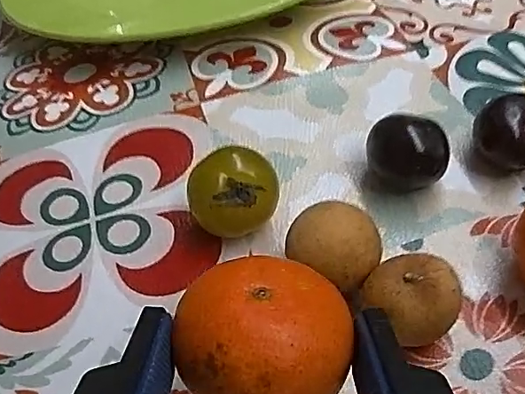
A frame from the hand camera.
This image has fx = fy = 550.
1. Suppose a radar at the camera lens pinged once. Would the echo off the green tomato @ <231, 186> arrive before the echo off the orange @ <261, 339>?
No
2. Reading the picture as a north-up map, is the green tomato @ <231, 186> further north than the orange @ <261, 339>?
Yes
